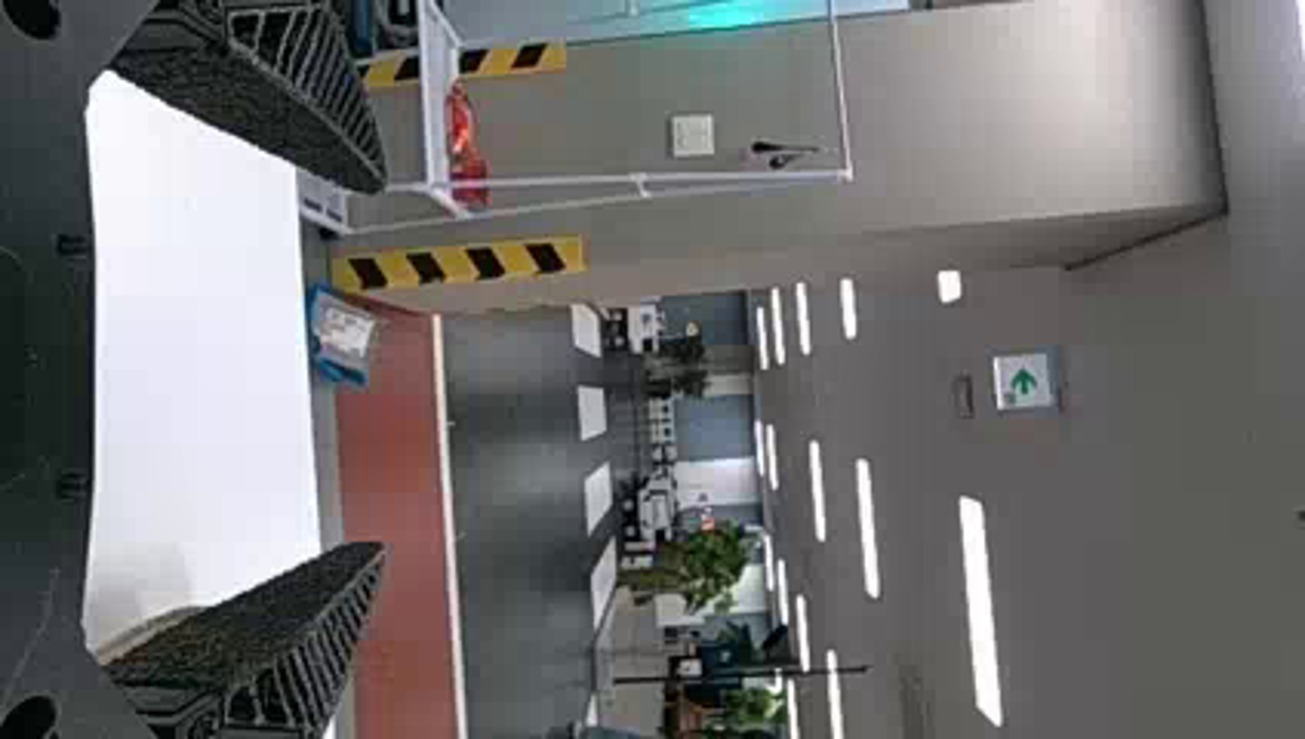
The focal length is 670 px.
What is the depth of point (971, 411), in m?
3.810
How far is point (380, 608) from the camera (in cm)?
225.7
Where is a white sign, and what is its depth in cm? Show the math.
Position in the image: (1026, 389)
Opposite edges: (994, 383), (1053, 380)
Apparent size = sqrt((1053 - 994)^2 + (383 - 380)^2) = 59 px
Physical size ≈ 24.5 cm
Distance from the camera = focal length * physical size / apparent size = 670 * 24.5 / 59 = 278.2 cm
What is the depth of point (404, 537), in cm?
248.7
